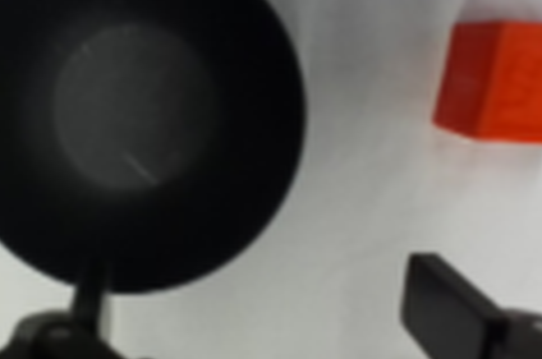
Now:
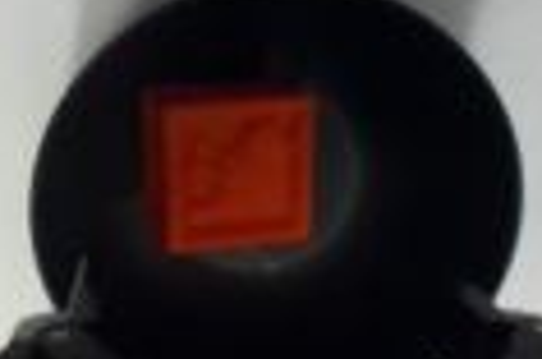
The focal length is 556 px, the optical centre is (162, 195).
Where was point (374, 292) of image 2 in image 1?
[229, 191]
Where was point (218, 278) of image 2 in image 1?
[113, 194]
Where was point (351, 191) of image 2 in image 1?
[211, 114]
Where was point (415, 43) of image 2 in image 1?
out of view
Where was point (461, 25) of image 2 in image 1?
out of view
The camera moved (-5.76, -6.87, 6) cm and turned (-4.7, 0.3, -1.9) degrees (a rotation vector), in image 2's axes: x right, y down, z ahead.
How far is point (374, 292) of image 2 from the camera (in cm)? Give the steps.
Match in image 1: (229, 191)
Lens distortion: small
With the camera's turn undone = (229, 191) rotated by (4.7, -0.3, 1.9) degrees = (227, 147)
Shift in x = 227 - 374 = -147 px
Pixels from centre = 227 - 162 = 65 px
Depth = (focal length × move right - pixels from centre × move ahead) / shift = (556 × (-5.76) - 65 × 6) / (-147) = (-3202.56 - 390) / (-147) = -3592.56 / (-147) = 24.4 cm
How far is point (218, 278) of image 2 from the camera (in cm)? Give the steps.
Match in image 1: (113, 194)
Lens distortion: small
With the camera's turn undone = (113, 194) rotated by (4.7, -0.3, 1.9) degrees = (111, 147)
Shift in y = 147 - 278 = -131 px
Pixels from centre = 147 - 195 = -48 px
Depth = (focal length × move down - pixels from centre × move ahead) / shift = (556 × (-6.87) - (-48) × 6) / (-131) = (-3819.72 - (-288)) / (-131) = -3531.72 / (-131) = 27.0 cm
